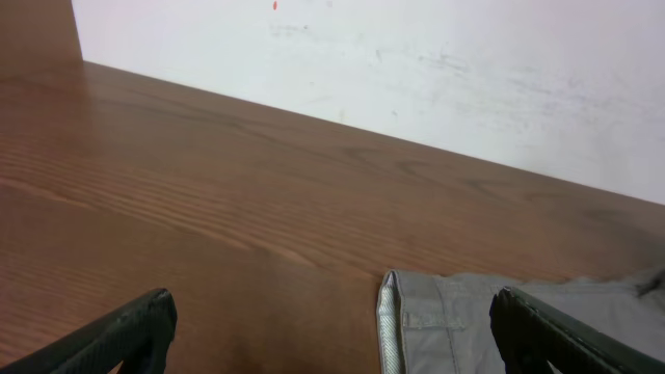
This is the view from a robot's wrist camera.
left or right of the gripper, the grey cloth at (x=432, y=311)?
Answer: right
Compute the distance along the gripper's forward axis from the finger tips to the grey cloth. No need to be exact. Don't use digits.
Answer: one hundred forty-seven millimetres
